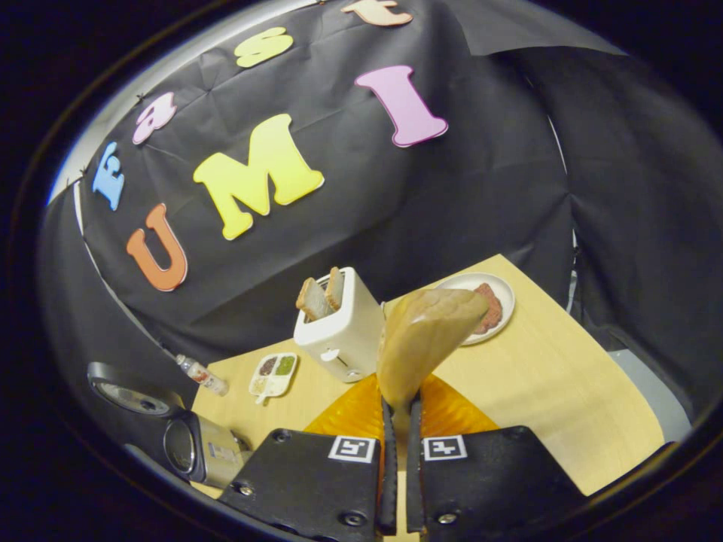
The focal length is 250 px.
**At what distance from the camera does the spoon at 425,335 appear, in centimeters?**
around 8.0 centimeters

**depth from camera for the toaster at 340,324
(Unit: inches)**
around 14.7 inches

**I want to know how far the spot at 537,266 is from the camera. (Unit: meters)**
around 0.718 meters

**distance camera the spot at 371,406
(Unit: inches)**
around 3.9 inches

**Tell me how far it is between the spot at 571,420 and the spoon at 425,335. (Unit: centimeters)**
around 32.4 centimeters

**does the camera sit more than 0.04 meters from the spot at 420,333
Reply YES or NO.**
YES

